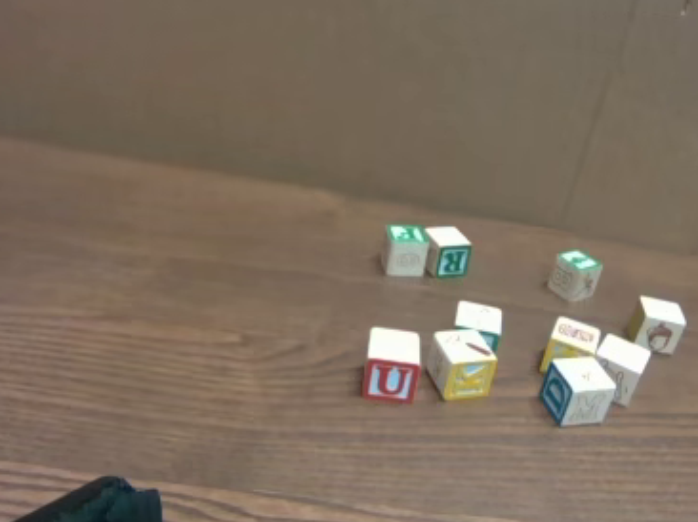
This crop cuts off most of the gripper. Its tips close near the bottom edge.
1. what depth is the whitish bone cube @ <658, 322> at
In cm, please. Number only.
44.6
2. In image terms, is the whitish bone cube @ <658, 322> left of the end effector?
no
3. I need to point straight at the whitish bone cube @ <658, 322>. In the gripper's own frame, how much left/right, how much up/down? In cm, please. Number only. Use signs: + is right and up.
[15.8, -14.2]
